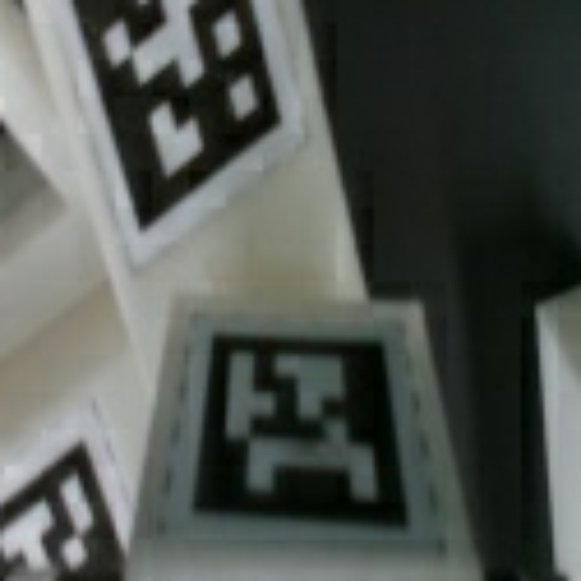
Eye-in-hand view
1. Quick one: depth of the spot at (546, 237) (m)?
0.224 m
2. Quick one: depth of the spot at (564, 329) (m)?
0.220 m
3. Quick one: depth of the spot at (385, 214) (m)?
0.214 m
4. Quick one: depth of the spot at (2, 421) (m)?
0.105 m
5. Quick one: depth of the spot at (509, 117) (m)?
0.212 m
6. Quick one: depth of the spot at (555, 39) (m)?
0.208 m
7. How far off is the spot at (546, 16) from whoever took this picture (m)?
0.206 m
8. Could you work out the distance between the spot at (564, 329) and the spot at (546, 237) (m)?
0.016 m
